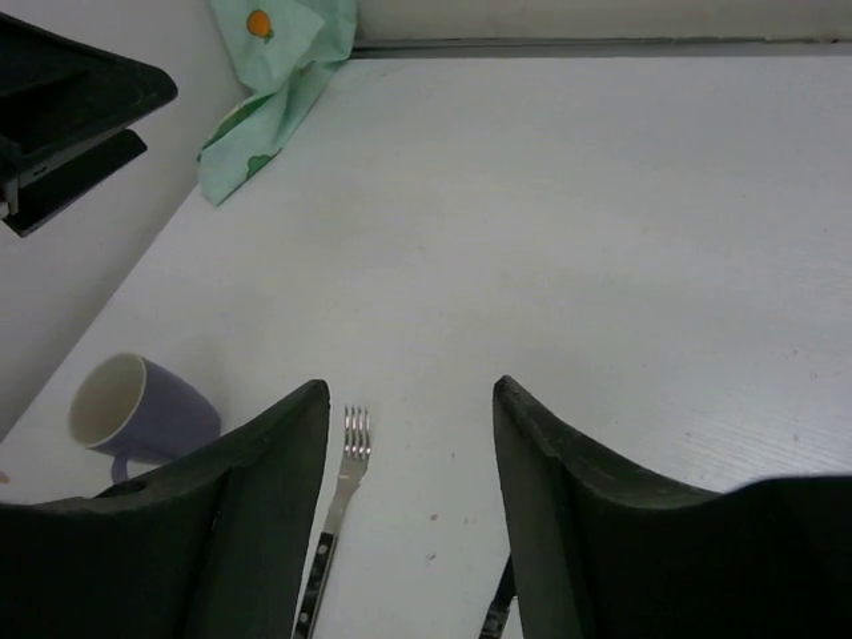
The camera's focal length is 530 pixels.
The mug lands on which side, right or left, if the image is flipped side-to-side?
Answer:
right
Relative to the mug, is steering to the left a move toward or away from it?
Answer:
toward
